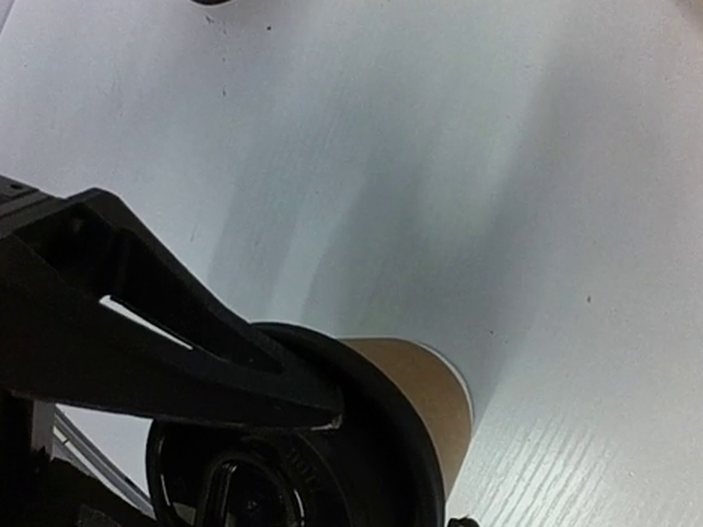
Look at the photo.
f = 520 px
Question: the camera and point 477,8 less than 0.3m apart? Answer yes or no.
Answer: yes

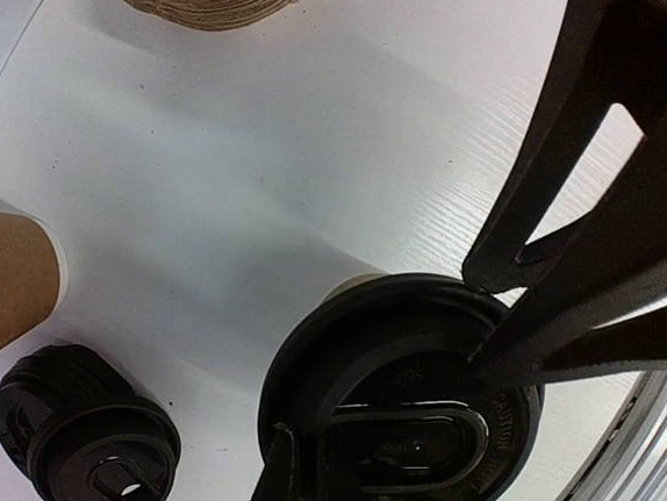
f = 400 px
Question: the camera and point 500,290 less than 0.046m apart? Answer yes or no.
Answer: no

